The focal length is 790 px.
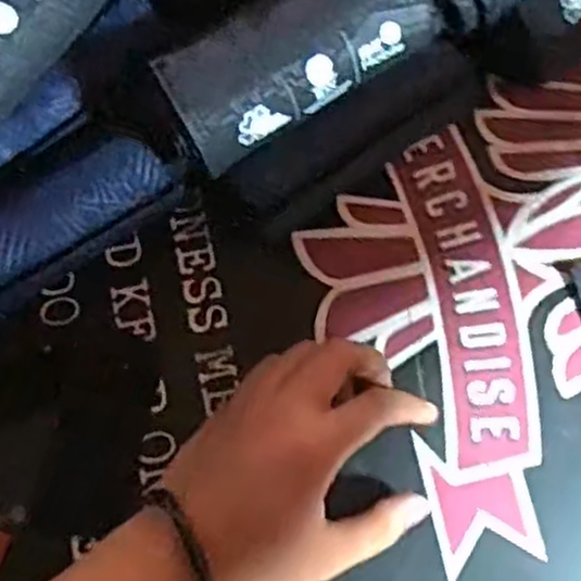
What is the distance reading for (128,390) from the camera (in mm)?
451

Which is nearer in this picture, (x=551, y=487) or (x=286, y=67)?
(x=286, y=67)

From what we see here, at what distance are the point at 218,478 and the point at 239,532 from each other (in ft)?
0.088

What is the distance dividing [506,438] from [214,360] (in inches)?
6.62

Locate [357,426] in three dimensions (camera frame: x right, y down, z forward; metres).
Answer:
(0.034, 0.067, 0.400)

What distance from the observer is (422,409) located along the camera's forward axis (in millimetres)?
426

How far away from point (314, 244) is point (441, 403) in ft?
0.381

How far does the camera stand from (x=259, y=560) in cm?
38.9

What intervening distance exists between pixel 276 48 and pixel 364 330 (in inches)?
6.56

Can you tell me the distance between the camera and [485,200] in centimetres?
46.8

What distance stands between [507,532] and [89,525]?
223mm

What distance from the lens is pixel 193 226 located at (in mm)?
469

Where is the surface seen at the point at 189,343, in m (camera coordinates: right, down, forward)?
(-0.057, 0.030, 0.456)

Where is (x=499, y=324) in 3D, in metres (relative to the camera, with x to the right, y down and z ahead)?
(0.120, 0.019, 0.450)

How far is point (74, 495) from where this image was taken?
44.2cm

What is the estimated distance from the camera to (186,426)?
0.447 m

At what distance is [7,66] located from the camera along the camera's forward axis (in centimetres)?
38.7

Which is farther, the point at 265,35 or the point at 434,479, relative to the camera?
the point at 434,479

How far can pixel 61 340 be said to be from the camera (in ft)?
1.505

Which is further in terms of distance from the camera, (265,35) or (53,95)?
(53,95)

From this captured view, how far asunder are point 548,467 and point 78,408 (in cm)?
26.1
